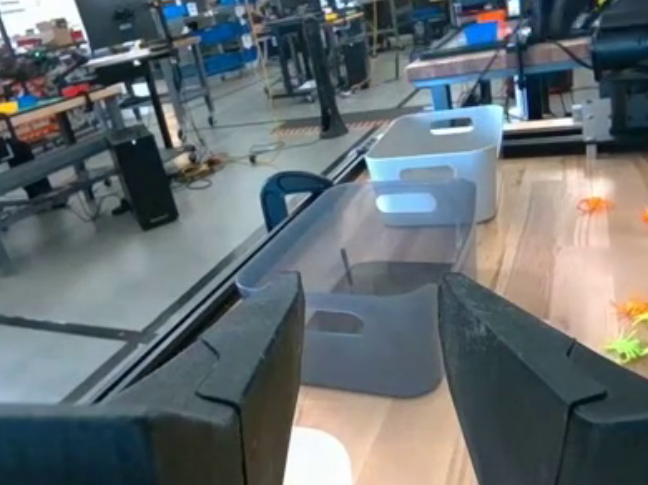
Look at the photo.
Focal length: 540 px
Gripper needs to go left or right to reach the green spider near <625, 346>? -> right
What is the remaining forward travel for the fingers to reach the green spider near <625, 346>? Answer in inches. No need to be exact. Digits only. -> 8
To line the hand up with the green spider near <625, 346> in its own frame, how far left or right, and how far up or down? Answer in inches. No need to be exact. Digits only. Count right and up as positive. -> 7, -6
